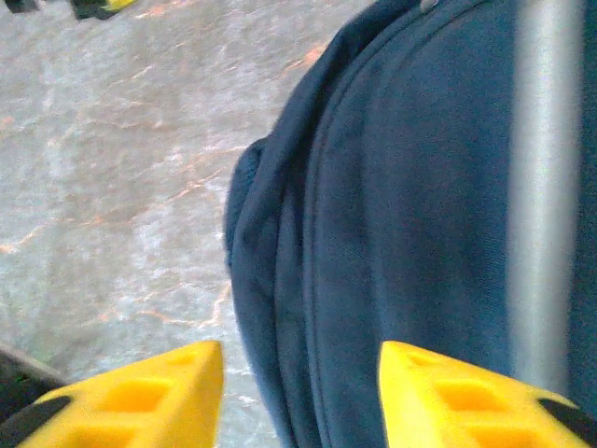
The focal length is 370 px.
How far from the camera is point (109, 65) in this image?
354 mm

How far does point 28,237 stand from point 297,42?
0.374 meters

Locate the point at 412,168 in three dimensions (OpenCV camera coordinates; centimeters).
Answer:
(4.8, -2.3, 15.7)

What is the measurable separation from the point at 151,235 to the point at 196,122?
0.115 meters

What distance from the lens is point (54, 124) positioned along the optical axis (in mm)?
388

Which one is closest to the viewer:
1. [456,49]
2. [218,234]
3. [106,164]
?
[456,49]

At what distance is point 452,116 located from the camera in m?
0.151

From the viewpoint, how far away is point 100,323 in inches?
14.94

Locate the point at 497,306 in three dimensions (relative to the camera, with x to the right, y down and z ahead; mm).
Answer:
(78, 34, 145)

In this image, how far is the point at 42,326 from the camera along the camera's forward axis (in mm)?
416

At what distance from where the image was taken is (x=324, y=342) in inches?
6.43

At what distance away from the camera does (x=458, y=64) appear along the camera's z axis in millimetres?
149

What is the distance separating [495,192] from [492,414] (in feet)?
0.338

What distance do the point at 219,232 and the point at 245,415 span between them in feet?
0.531

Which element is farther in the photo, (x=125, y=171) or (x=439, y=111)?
(x=125, y=171)

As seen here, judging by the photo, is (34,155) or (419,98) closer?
(419,98)

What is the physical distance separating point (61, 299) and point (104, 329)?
0.070 m

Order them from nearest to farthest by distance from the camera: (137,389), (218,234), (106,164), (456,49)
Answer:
1. (137,389)
2. (456,49)
3. (218,234)
4. (106,164)

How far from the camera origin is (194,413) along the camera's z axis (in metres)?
0.071

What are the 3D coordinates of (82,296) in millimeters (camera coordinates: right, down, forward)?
(-235, 81, 387)

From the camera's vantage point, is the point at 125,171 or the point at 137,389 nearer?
the point at 137,389

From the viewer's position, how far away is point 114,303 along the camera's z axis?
0.369 meters

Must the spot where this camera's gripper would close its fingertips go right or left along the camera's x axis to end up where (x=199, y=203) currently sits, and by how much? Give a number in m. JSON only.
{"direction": "left", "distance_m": 0.092}

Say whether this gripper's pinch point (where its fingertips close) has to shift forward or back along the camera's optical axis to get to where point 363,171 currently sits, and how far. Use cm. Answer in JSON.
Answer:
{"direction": "forward", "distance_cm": 7.3}

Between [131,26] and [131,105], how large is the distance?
0.073 metres

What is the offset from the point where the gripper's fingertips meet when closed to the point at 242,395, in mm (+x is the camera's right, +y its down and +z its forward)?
(-53, 117, 224)

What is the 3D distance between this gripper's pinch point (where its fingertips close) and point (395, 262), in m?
0.079
